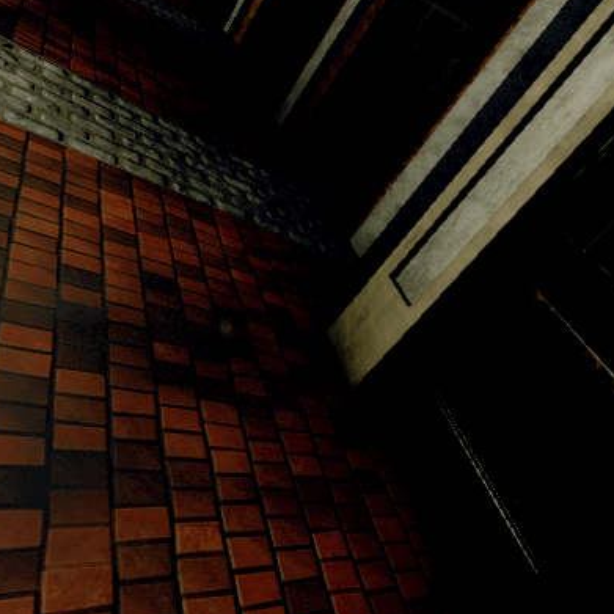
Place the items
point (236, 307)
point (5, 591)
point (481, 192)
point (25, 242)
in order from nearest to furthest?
point (5, 591)
point (25, 242)
point (481, 192)
point (236, 307)

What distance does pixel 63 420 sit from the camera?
191 centimetres

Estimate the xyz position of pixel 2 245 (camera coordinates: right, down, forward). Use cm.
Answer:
(-133, -27, 238)

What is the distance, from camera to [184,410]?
7.34 feet

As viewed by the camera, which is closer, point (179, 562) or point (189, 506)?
point (179, 562)

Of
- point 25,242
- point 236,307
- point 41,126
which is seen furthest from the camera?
point 41,126

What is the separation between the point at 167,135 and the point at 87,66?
943 millimetres

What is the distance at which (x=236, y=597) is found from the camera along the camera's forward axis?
1.76 meters

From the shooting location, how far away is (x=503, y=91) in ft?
13.2

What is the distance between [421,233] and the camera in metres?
2.94

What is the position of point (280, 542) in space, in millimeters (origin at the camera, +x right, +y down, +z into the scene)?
(-95, 930, 2005)

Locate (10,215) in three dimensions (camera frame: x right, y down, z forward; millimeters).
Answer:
(-1391, -433, 2558)

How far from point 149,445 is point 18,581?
0.62 metres

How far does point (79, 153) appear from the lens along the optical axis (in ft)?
11.0

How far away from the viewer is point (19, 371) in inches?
76.8

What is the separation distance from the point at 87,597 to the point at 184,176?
3033 mm

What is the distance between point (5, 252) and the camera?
237 cm

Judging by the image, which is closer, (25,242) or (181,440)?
(181,440)

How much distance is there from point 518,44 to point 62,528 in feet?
14.4

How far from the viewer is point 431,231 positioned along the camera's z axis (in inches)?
115

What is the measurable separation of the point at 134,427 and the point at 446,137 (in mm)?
3554

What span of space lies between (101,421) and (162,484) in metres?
0.33
